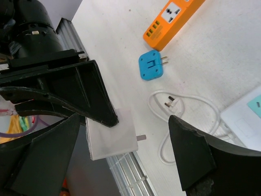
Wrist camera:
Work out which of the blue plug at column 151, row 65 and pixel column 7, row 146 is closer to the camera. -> Pixel column 7, row 146 is closer to the camera.
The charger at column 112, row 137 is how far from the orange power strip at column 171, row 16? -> About 28.2 centimeters, straight-line.
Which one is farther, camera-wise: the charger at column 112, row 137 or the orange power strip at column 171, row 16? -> That would be the orange power strip.
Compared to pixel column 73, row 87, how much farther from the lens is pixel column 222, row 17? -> 11.4 centimeters, approximately.
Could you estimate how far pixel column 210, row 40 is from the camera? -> Depth: 30.8 centimeters.
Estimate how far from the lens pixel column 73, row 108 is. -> 17.6 centimeters from the camera.
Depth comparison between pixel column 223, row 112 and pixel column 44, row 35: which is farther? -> Pixel column 223, row 112 is further.
